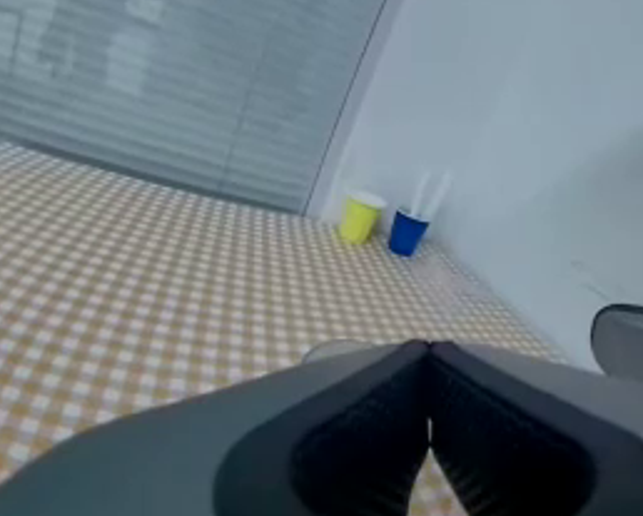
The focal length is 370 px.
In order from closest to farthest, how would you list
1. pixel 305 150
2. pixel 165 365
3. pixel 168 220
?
pixel 165 365, pixel 168 220, pixel 305 150

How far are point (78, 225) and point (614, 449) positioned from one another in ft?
1.604

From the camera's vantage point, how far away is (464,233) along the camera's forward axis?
70.9 cm

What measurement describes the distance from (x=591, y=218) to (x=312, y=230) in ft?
1.433

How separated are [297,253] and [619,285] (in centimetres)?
44.2

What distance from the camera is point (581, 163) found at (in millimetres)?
448

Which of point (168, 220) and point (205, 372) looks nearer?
point (205, 372)

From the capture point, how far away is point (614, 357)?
0.386 ft

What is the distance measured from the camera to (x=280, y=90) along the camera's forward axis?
0.571 m

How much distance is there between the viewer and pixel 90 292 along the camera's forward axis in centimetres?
33.6

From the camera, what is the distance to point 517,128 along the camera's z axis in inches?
22.56

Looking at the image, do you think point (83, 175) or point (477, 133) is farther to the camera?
point (477, 133)

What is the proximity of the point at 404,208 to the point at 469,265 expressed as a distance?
16.8cm

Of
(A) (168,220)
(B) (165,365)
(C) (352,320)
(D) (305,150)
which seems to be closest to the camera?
(B) (165,365)

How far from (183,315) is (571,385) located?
0.340 meters

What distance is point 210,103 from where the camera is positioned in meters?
0.561

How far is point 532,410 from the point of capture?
6.7cm

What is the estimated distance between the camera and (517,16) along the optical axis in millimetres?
546

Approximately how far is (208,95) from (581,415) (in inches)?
24.04

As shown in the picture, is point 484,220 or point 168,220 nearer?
point 168,220

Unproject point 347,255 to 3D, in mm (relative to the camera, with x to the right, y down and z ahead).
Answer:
(40, -3, 591)

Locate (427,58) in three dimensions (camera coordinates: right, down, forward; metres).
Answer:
(0.174, -0.342, 0.567)

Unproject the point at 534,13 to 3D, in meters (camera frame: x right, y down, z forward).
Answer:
(0.378, -0.440, 0.512)
